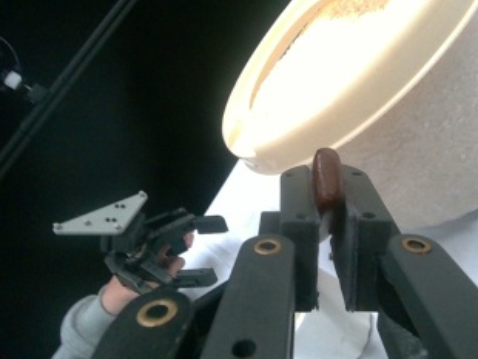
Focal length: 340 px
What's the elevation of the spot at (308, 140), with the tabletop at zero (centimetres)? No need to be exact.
14
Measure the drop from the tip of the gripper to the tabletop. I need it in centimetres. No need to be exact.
15
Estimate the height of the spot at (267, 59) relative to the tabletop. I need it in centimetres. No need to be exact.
14
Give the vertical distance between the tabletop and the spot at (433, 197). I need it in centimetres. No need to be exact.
5
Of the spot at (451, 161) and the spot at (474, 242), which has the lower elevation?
spot at (474, 242)
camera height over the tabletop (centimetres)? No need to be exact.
21
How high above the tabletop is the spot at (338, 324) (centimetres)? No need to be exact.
4
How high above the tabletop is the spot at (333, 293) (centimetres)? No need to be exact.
5
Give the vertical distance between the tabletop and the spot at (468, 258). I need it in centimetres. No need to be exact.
0
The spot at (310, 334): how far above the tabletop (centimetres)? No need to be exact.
6
